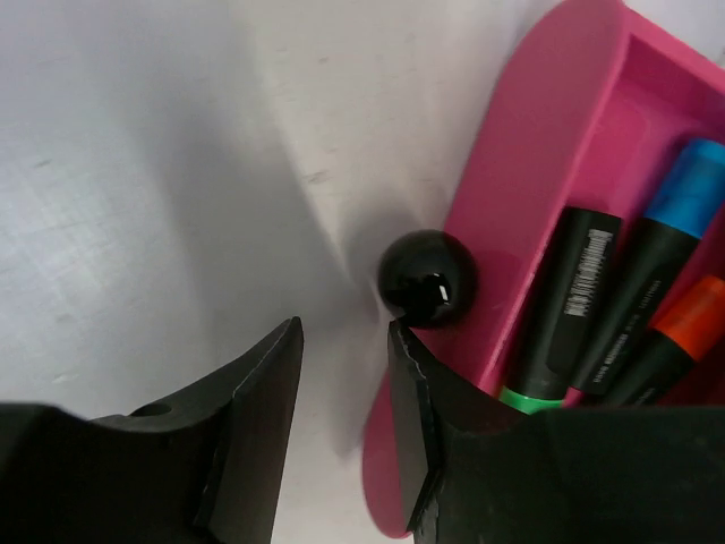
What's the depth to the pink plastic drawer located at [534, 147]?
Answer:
118 millimetres
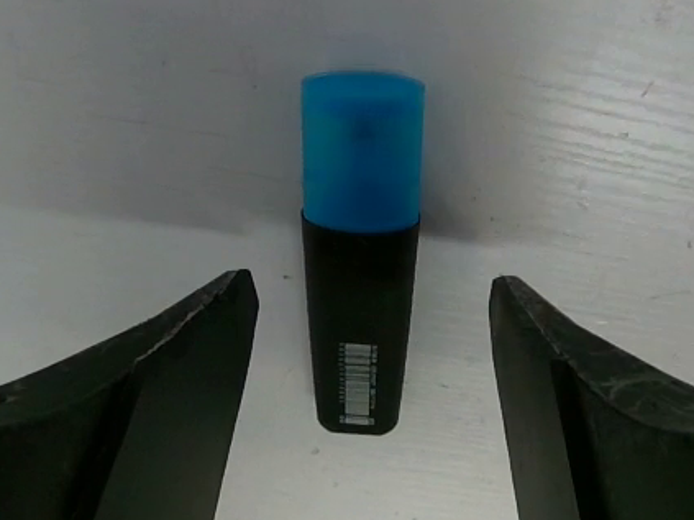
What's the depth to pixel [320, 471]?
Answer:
219 millimetres
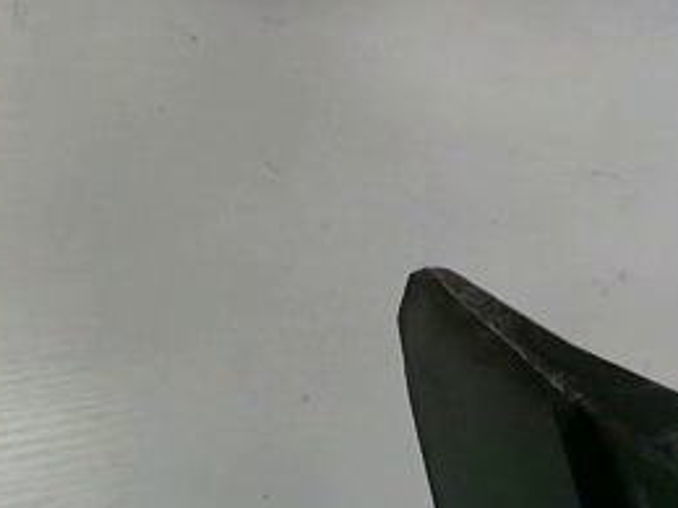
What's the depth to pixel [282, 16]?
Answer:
378 millimetres
